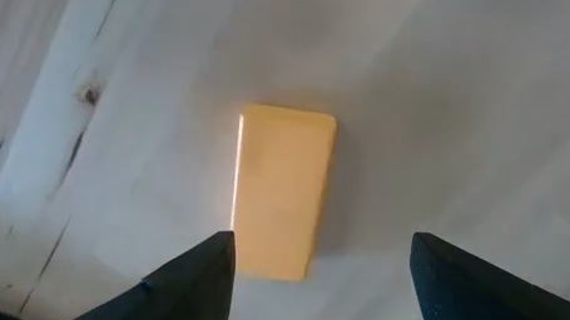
**How much reach is still needed along the approach axis to get level with the orange block @ (x=286, y=136)? Use a full sentence.**
The orange block @ (x=286, y=136) lies ahead of the gripper tips, along the gripper axis, by 0.025 m.

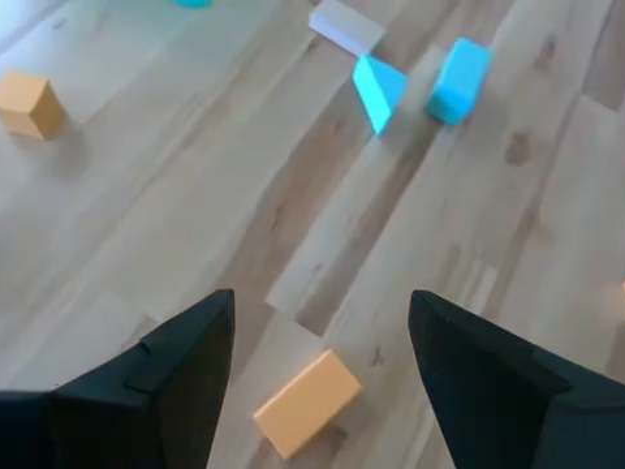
**How much reach is still needed along the approach axis to get level with the teal block @ (x=379, y=80)? Use a full sentence.**
The teal block @ (x=379, y=80) lies ahead of the gripper tips, along the gripper axis, by 0.243 m.

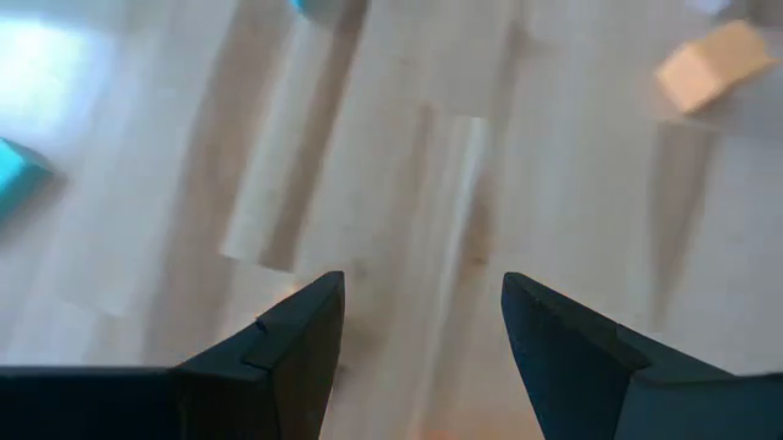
**How much reach is still needed along the approach axis to get level with the teal bar block @ (x=26, y=172)? Use a full sentence.**
The teal bar block @ (x=26, y=172) lies ahead of the gripper tips, along the gripper axis, by 0.138 m.

